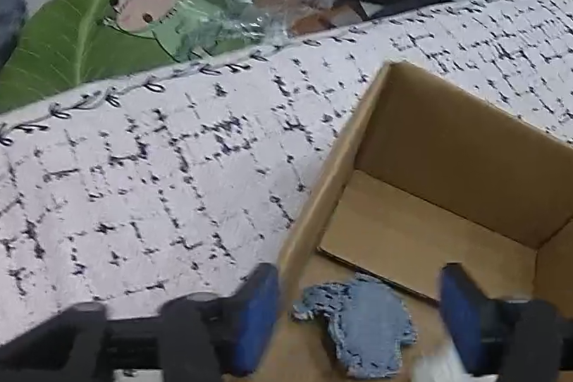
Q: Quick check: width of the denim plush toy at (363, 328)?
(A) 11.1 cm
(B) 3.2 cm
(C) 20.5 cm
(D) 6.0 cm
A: D
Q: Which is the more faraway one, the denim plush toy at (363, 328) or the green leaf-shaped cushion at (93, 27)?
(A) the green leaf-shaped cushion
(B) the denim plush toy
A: A
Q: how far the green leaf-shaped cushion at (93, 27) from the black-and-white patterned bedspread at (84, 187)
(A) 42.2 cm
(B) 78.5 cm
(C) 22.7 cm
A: B
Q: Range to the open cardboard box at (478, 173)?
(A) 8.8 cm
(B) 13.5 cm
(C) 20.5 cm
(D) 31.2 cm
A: D
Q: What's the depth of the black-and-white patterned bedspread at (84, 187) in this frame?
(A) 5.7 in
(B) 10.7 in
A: B
